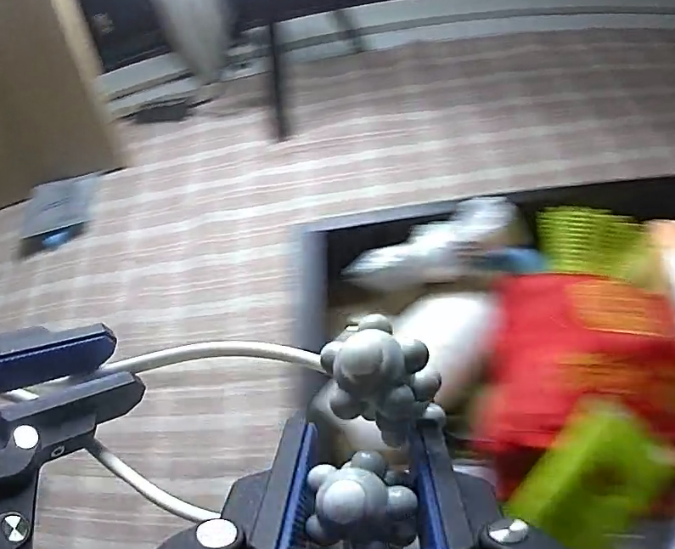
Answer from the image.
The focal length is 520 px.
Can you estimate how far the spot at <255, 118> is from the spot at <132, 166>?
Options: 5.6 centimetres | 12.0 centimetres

12.0 centimetres

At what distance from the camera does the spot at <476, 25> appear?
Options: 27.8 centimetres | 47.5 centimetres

47.5 centimetres

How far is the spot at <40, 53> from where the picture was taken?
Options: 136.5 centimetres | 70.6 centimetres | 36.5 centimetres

36.5 centimetres

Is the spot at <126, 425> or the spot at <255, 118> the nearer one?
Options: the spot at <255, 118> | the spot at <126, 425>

the spot at <126, 425>

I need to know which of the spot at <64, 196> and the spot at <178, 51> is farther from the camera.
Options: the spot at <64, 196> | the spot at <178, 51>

the spot at <178, 51>

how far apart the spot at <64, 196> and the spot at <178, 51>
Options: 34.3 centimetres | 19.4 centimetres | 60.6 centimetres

19.4 centimetres

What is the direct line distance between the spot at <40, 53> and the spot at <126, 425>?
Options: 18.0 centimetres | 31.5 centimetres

31.5 centimetres

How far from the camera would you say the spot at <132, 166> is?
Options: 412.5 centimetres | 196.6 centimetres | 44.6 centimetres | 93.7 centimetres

44.6 centimetres

